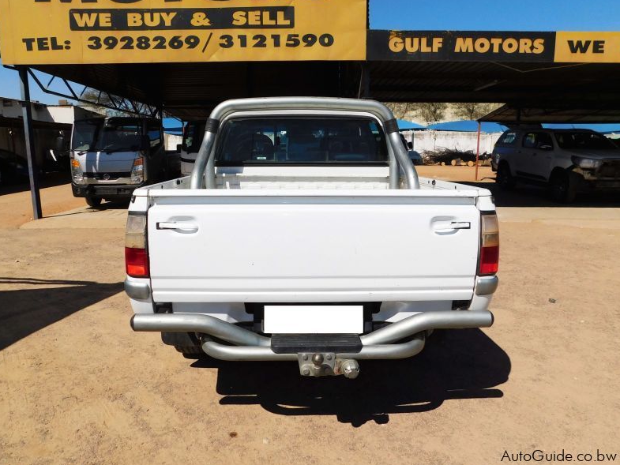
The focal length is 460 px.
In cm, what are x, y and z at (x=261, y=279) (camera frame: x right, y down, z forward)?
(-25, 24, 234)

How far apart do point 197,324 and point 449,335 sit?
2482mm

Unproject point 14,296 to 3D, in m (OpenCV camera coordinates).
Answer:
(-3.09, 0.67, 4.82)

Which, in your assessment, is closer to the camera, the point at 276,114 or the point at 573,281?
the point at 276,114

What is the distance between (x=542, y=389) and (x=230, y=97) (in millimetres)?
17112

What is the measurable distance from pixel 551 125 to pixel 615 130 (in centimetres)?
417

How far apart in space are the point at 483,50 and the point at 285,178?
20.6 ft

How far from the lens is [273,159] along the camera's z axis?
399 centimetres

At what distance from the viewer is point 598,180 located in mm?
10614

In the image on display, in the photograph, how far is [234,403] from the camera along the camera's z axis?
2.87m

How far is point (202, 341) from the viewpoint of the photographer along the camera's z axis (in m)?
2.54

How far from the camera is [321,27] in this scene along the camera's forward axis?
827cm

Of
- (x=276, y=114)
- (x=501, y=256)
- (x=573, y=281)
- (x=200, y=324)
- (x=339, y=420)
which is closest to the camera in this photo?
(x=200, y=324)

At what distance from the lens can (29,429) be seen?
8.50 ft

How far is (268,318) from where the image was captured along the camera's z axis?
2423mm

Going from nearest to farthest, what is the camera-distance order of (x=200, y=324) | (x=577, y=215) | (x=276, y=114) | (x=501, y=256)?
1. (x=200, y=324)
2. (x=276, y=114)
3. (x=501, y=256)
4. (x=577, y=215)

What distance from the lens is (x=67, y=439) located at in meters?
2.50

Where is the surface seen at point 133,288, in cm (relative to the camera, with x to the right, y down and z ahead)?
(-91, 29, 237)

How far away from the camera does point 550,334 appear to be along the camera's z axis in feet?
12.7

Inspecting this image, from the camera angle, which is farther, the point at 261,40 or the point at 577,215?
the point at 577,215

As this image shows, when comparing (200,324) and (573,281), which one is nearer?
(200,324)

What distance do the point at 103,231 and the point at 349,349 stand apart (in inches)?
284

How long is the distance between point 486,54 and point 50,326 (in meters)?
8.10
